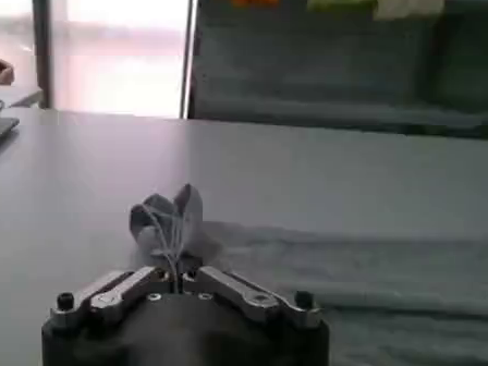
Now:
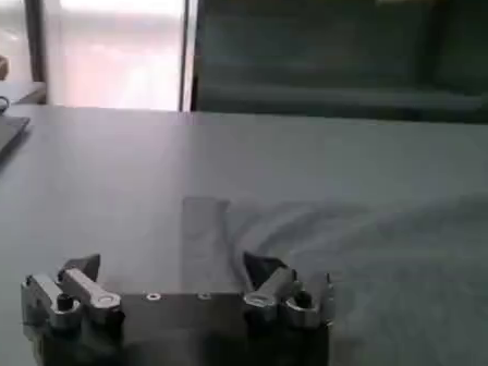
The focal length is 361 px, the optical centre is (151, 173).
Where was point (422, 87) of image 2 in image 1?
[421, 103]
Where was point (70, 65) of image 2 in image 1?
[74, 74]
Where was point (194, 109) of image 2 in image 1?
[192, 117]
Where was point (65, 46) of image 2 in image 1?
[71, 56]
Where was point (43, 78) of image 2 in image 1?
[47, 85]
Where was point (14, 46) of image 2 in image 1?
[23, 54]
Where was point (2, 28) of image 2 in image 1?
[10, 37]
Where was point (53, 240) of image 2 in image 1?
[20, 228]
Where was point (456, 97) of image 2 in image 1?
[455, 114]
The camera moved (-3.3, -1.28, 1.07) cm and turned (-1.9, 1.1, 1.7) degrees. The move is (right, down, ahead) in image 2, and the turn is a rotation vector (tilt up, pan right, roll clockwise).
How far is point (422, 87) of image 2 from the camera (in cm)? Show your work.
Same point in image 1: (421, 103)
Lens distortion: small
With the camera's turn undone = (421, 103) rotated by (1.9, -1.1, -1.7) degrees = (410, 84)
Parallax in x = 410 − 422 = -12 px
Pixels from centre = 410 − 151 = 259 px
Depth = (focal length × move right − pixels from centre × move ahead) ÷ parallax = (361 × (-3.3) − 259 × 1.07) ÷ (-12) = (-1191.3 − 277.13) ÷ (-12) = -1468.43 ÷ (-12) = 122.4 cm
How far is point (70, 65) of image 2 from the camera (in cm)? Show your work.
Same point in image 1: (74, 74)
Lens distortion: small
With the camera's turn undone = (74, 74) rotated by (1.9, -1.1, -1.7) degrees = (63, 63)
Parallax in x = 63 − 70 = -7 px, too small to triangulate
Estimated depth ≈ 171.8 cm
